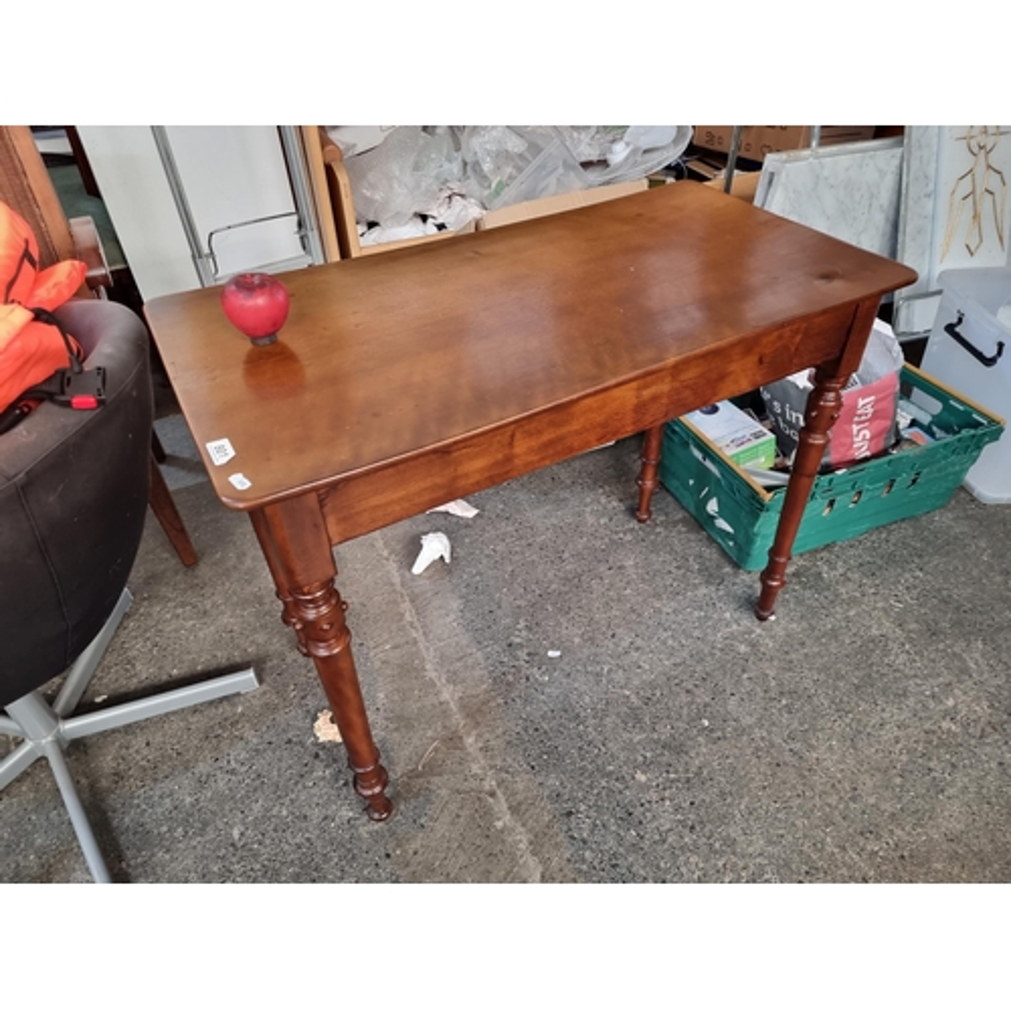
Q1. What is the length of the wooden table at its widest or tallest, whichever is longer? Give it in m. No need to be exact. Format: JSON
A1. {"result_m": 0.9}

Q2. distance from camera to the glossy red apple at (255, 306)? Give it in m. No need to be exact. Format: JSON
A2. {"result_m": 1.2}

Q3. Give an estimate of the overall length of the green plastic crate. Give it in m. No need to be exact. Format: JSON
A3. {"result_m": 0.6}

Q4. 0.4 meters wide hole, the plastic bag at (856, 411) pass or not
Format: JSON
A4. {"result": true}

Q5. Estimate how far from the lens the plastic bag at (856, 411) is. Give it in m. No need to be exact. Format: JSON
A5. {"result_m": 1.7}

